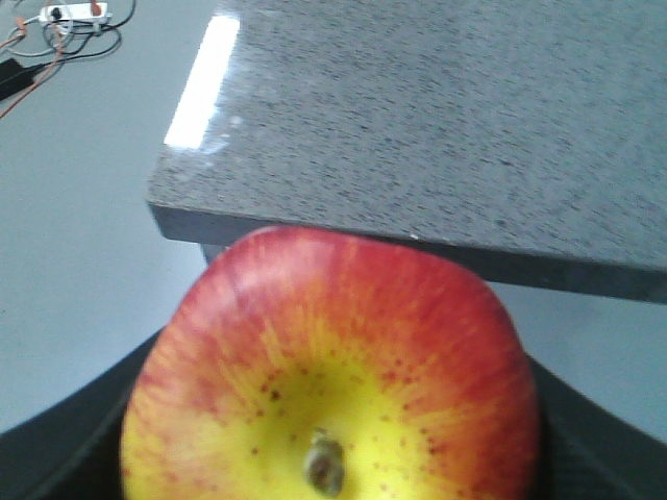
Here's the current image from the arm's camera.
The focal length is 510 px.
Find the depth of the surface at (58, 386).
~109.0 cm.
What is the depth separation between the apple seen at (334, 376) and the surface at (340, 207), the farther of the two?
~22.8 cm.
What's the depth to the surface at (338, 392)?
~8.0 cm.
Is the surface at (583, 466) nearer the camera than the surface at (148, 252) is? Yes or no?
Yes.
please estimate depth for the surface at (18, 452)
~7.1 cm.
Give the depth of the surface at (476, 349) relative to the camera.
~8.0 cm.
